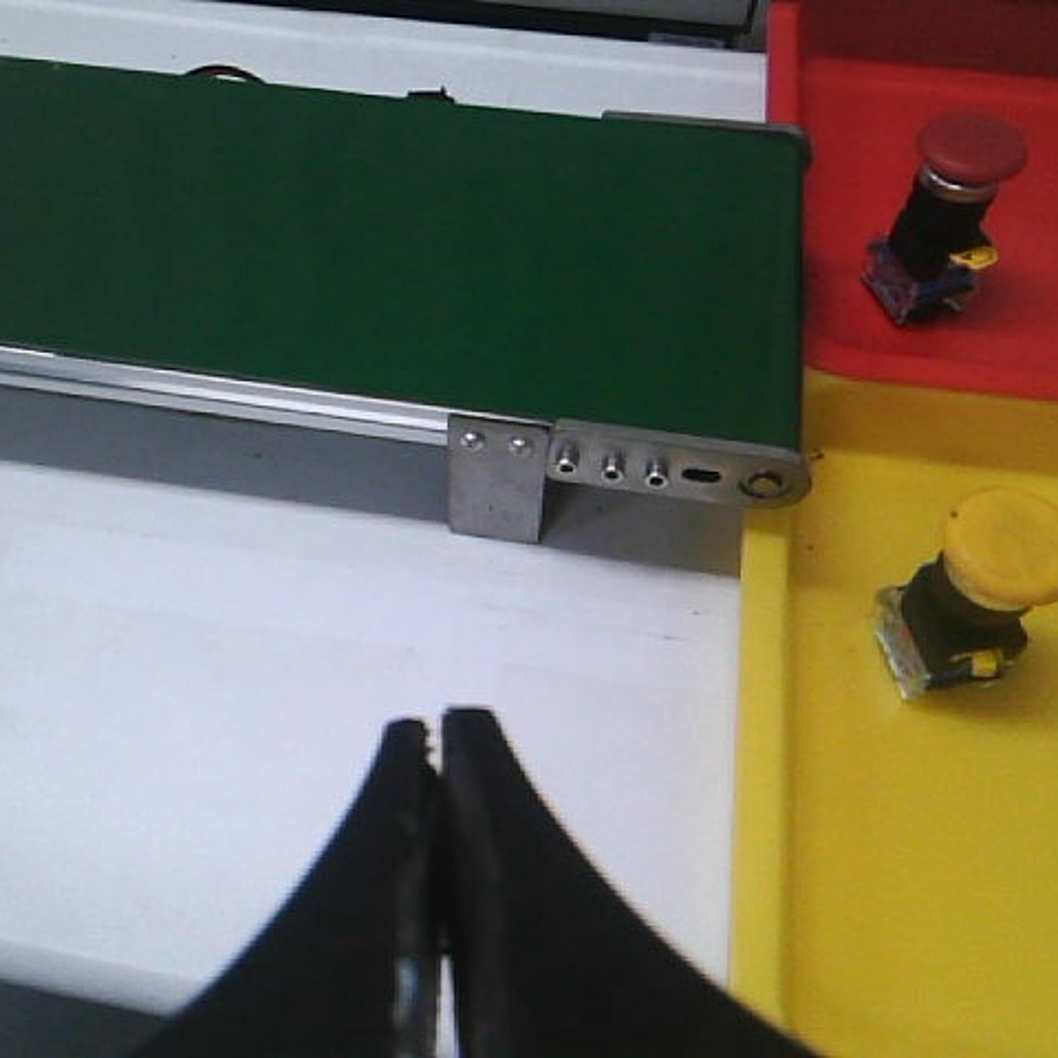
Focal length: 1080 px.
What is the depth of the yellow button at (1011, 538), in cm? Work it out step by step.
Real size ≈ 3.6 cm
Edge pixels: (1003, 489), (1023, 607)
Size in the image = √((1023 - 1003)² + (607 - 489)²) = 120 px
Depth = focal length · real size / size in the image = 1080 · 3.6 / 120 = 32.4 cm
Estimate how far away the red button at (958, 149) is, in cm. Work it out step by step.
Real size ≈ 3.7 cm
Edge pixels: (920, 149), (1026, 149)
Size in the image = 1026 - 920 = 106 px
Depth = focal length · real size / size in the image = 1080 · 3.7 / 106 = 37.7 cm
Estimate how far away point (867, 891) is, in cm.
32.7
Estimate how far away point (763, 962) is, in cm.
29.6
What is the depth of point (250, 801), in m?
0.348
